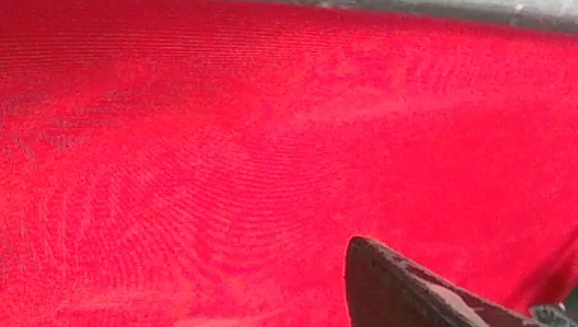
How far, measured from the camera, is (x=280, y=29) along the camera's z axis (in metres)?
0.143

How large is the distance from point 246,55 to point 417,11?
52 millimetres

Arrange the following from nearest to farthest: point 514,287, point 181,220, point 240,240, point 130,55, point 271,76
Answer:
point 130,55
point 271,76
point 181,220
point 240,240
point 514,287

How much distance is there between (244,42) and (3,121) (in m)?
0.053

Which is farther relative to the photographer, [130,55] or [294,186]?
[294,186]

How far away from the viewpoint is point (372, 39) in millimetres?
163

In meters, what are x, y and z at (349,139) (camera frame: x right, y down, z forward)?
(0.016, -0.007, 0.190)

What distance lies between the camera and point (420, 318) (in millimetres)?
111

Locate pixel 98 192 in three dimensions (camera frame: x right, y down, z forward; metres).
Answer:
(-0.045, 0.007, 0.148)

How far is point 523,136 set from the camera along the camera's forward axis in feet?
0.820

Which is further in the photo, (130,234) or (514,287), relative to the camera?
(514,287)

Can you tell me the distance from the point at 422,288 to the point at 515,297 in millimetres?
280

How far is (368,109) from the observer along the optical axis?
183 mm

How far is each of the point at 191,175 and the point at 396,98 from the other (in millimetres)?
62

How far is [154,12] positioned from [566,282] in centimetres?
35.3

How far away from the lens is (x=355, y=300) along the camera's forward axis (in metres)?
0.146

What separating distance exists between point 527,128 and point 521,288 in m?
0.152

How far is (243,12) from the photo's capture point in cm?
13.6

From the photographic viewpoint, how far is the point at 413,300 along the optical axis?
11.5cm

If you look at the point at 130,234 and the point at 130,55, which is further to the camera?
the point at 130,234

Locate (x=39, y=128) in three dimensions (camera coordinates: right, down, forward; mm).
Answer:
(-50, -7, 125)

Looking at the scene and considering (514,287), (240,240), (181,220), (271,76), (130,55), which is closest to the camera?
(130,55)

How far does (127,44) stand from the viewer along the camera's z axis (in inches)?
4.81
